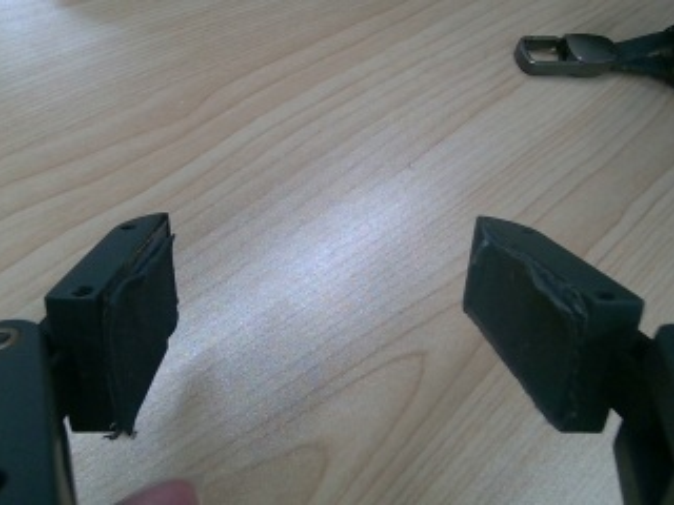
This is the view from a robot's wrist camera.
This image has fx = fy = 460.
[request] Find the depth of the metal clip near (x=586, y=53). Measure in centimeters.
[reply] 20.1
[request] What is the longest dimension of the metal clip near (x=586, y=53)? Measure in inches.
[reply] 1.7
